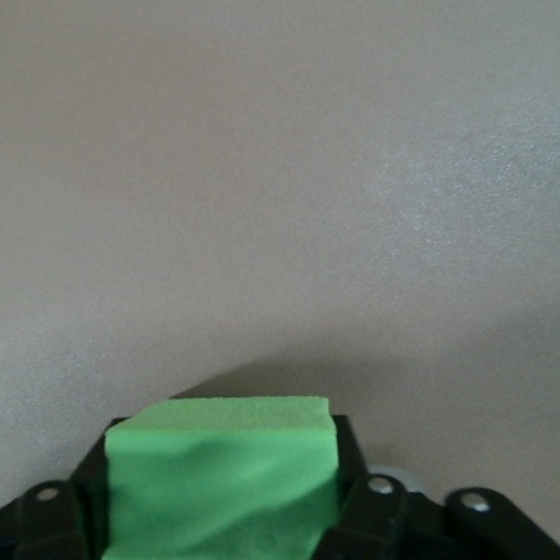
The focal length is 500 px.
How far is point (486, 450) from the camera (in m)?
0.174
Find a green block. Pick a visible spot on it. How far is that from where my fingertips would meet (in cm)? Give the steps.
Where the fingertips would meet: pixel (230, 435), depth ~ 16.4 cm
Green block: pixel (218, 477), depth ~ 12.2 cm
Forward = object depth - fingertip depth = 12.2 - 16.4 = -4.2 cm
Right of the fingertips ~ 0.0 cm
Down from the fingertips ~ -0.5 cm
Straight-line distance = sqrt(forward**2 + right**2 + down**2) = sqrt((-4.2)**2 + 0.0**2 + (-0.5)**2) = 4.2 cm
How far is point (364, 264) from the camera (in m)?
0.183
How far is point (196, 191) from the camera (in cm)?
19.2
